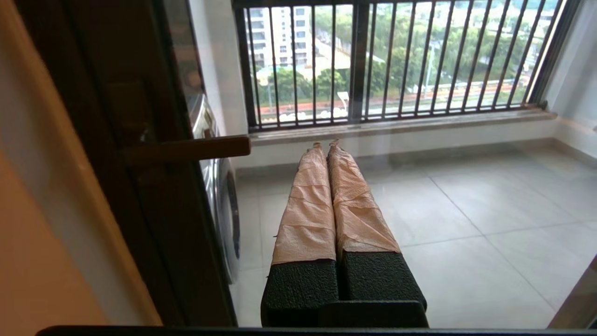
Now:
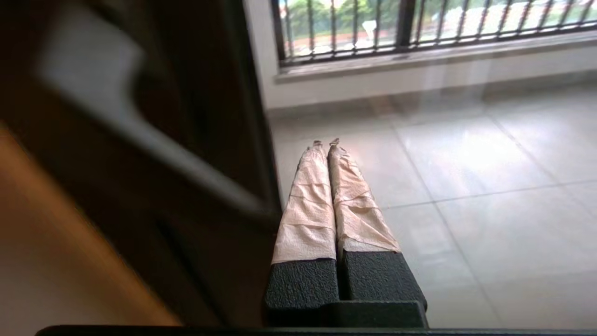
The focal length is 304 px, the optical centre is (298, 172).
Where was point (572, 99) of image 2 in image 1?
[494, 165]
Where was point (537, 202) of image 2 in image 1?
[464, 250]
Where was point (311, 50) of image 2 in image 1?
[278, 119]
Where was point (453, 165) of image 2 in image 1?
[397, 219]
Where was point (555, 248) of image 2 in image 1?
[478, 289]
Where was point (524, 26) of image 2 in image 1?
[450, 106]
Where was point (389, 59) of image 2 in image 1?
[343, 129]
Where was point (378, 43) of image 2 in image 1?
[333, 115]
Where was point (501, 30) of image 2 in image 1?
[432, 108]
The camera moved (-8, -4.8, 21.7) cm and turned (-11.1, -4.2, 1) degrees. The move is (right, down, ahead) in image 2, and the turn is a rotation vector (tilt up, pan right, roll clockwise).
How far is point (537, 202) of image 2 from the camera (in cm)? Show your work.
Same point in image 1: (464, 250)
Lens distortion: small
With the camera's turn undone = (464, 250) rotated by (11.1, 4.2, -1) degrees = (490, 188)
Parallax in x = 490 - 537 = -47 px
Pixels from centre = 490 - 298 = 192 px
Depth = (focal length * move right - pixels from centre * move ahead) / parallax = (304 * (-8) - 192 * 21.7) / (-47) = (-2432 - 4166.4) / (-47) = -6598.4 / (-47) = 140.4 cm
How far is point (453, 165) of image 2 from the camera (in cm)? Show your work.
Same point in image 1: (397, 219)
Lens distortion: small
With the camera's turn undone = (397, 219) rotated by (11.1, 4.2, -1) degrees = (421, 158)
Parallax in x = 421 - 453 = -32 px
Pixels from centre = 421 - 298 = 123 px
Depth = (focal length * move right - pixels from centre * move ahead) / parallax = (304 * (-8) - 123 * 21.7) / (-32) = (-2432 - 2669.1) / (-32) = -5101.1 / (-32) = 159.4 cm
